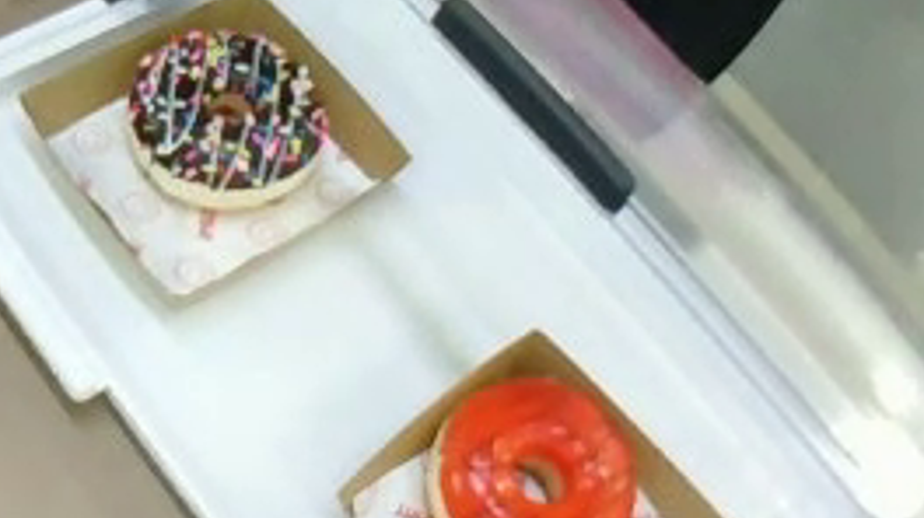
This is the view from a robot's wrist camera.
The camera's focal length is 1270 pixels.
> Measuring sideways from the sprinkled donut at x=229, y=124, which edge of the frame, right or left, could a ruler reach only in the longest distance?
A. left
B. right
B
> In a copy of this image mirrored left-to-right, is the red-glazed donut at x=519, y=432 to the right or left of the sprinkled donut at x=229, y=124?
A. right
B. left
B
